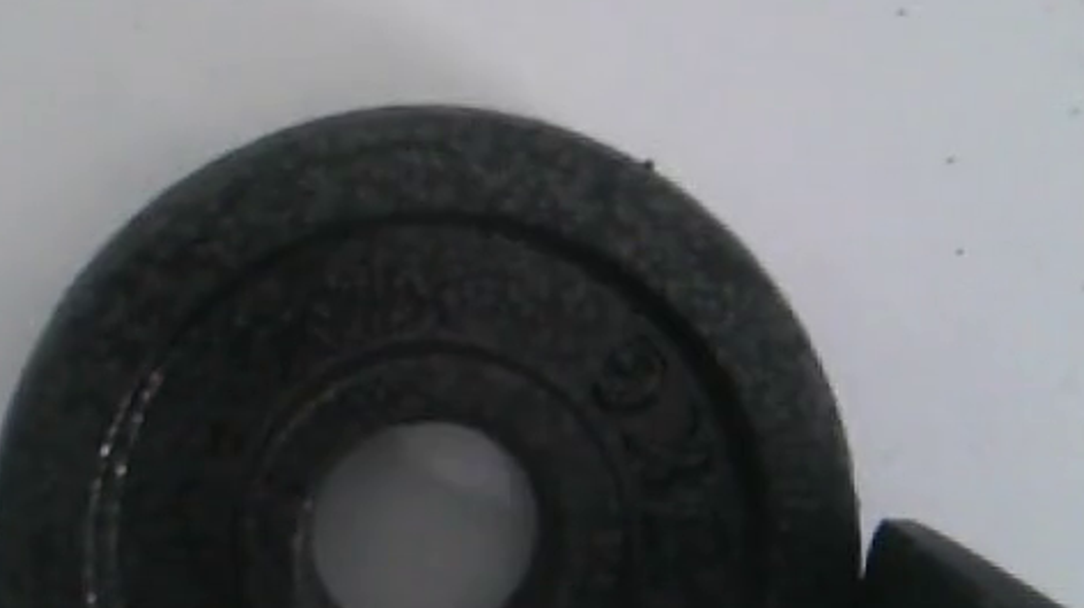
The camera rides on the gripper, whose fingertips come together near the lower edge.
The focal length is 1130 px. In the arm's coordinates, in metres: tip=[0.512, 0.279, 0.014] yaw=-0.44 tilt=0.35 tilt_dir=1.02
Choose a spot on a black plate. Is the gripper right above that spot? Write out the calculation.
Black plate: at (180, 485)
Going straight down, the gripper lands at: (374, 575)
Gap right in the picture ≈ -0.021 m
Gap up in the picture ≈ 0.013 m
Picture right, in the arm's axes = (cos(yaw), sin(yaw)) = (cos(-0.44), sin(-0.44)) = (0.905, -0.426)
Picture up, in the arm's axes = (-sin(yaw), cos(yaw)) = (0.426, 0.905)
Move = gap right · picture right + gap up · picture up = -0.021 · (0.905, -0.426) + 0.013 · (0.426, 0.905) = (-0.013, 0.021) m
New position = tip + move = (0.512, 0.279) + (-0.013, 0.021) = (0.499, 0.300) m
Distance to move = √((-0.013)² + 0.021²) = 0.025 m
Lined up (within 0.02 m)? 0.025 ≥ 0.02, so no
